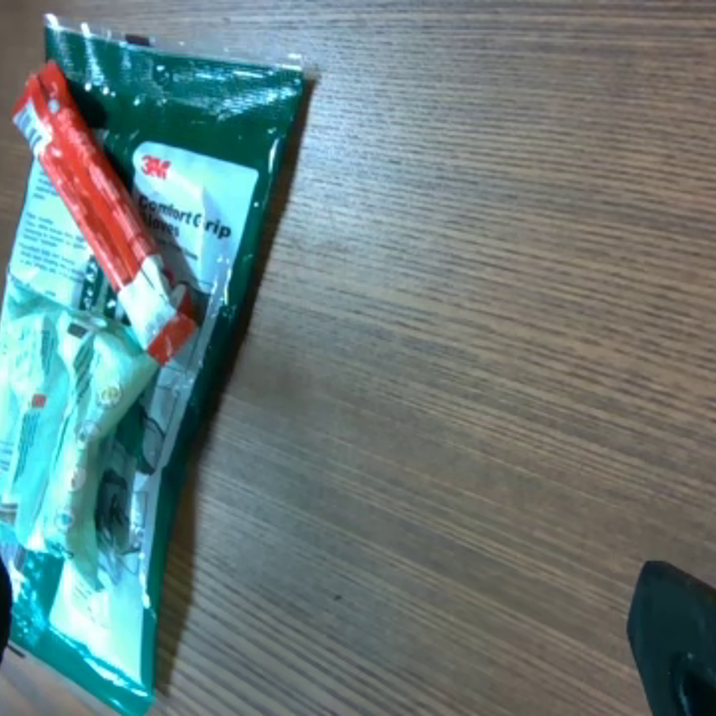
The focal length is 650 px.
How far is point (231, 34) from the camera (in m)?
0.261
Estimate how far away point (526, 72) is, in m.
0.207
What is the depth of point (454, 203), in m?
0.221
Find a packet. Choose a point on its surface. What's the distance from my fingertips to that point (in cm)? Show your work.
Where the fingertips would meet: pixel (318, 593), depth ≈ 9.5 cm
Packet: pixel (187, 116), depth ≈ 26.8 cm
Forward = object depth - fingertip depth = 26.8 - 9.5 = 17.3 cm
Right of the fingertips ≈ -5.5 cm
Down from the fingertips ≈ -13.5 cm
Total distance = √(forward² + right² + down²) = √(17.3² + (-5.5)² + (-13.5)²) = 22.6 cm
